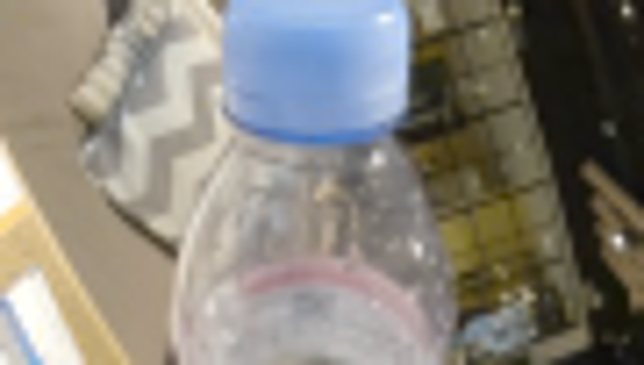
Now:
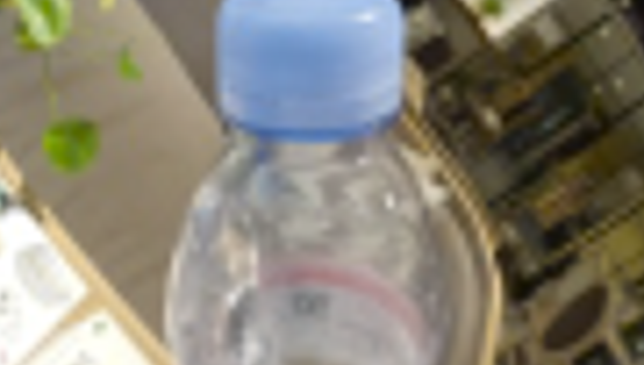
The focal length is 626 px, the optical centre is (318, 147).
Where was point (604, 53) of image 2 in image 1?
[478, 53]
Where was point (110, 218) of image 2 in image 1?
out of view
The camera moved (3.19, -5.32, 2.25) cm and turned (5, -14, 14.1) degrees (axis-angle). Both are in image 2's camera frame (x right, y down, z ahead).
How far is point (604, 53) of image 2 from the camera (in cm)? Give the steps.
In image 1: (478, 53)
Lens distortion: too large to triangulate
Depth ≈ 572.8 cm
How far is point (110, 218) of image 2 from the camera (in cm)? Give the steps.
In image 1: out of view, so can't triangulate
Depth ≈ 94.0 cm
